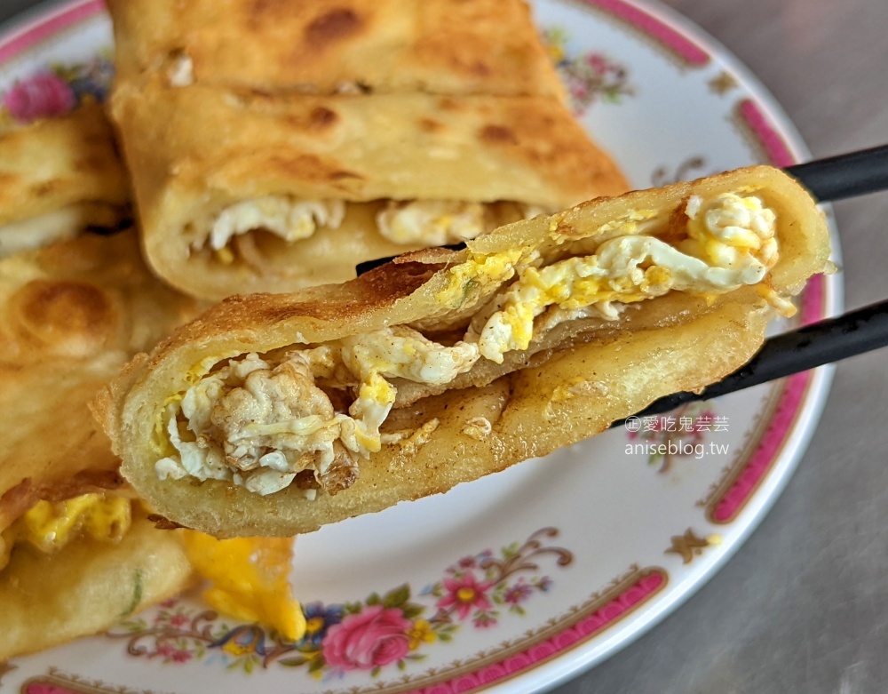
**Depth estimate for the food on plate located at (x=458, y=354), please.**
16 centimeters

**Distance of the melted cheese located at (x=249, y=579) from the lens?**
21 centimeters

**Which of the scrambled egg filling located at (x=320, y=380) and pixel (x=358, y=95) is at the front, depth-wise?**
the scrambled egg filling located at (x=320, y=380)

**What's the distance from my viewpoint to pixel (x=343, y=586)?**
22 centimeters

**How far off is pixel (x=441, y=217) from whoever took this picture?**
25 centimeters

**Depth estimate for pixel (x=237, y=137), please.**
23 centimeters

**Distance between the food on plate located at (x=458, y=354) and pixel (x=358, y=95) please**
10 centimeters

